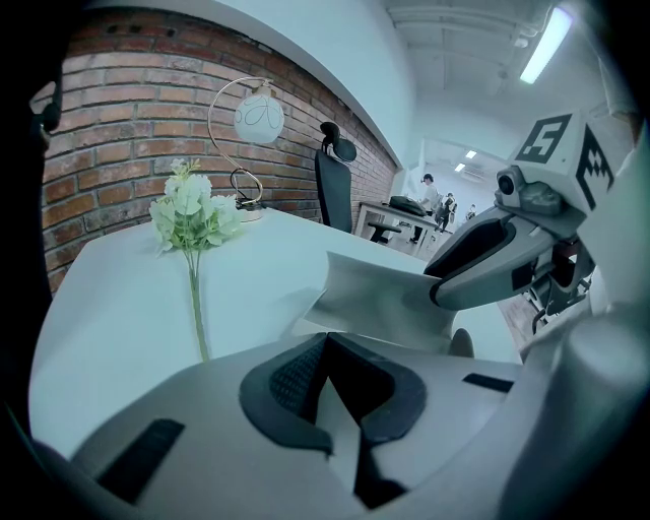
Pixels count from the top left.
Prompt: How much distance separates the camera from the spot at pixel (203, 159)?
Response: 376 millimetres

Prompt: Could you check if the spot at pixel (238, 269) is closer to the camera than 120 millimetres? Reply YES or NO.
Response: NO

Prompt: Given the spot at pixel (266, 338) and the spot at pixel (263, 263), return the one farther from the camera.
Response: The spot at pixel (263, 263)

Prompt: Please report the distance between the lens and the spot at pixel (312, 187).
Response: 904 millimetres

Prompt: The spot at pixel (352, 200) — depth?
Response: 1463 millimetres

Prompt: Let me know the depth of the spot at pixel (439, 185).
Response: 3362 millimetres

